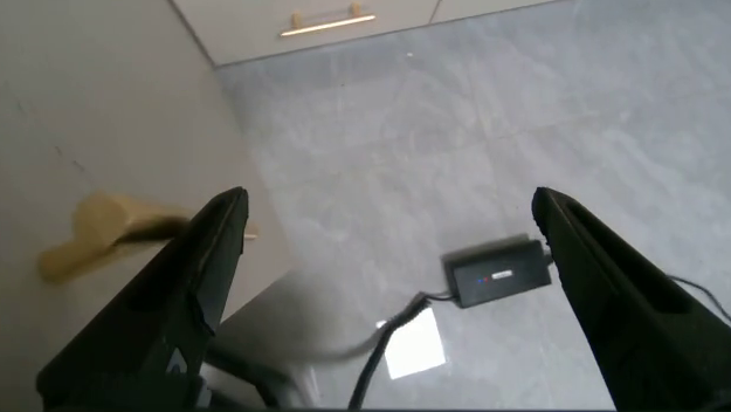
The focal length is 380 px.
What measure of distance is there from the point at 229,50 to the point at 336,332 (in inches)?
22.73

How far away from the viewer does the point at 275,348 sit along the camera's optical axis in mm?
780

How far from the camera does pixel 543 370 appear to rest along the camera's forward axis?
84.7cm

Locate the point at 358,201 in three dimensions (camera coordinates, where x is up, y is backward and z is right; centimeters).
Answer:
(0.9, -80.4, -1.5)

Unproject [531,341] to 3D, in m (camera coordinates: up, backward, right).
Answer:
(-0.298, -0.842, 0.365)

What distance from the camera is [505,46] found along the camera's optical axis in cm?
89.1

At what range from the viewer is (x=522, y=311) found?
83.8cm

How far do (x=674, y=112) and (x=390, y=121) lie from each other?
696 mm

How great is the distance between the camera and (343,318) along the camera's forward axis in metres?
0.793

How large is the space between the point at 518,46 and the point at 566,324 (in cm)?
64.7

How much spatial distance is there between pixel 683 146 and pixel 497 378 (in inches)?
27.94

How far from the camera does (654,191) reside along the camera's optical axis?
91.9 centimetres

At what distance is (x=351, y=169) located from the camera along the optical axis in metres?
0.806

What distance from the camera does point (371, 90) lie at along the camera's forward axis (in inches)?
33.01

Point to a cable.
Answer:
(432, 297)
